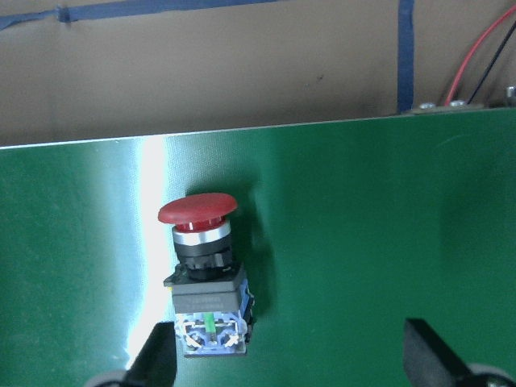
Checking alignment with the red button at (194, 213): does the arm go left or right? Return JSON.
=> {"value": "left"}
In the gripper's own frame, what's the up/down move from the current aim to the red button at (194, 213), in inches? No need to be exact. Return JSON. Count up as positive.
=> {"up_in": 2}
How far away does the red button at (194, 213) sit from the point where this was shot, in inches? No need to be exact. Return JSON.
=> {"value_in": 7}
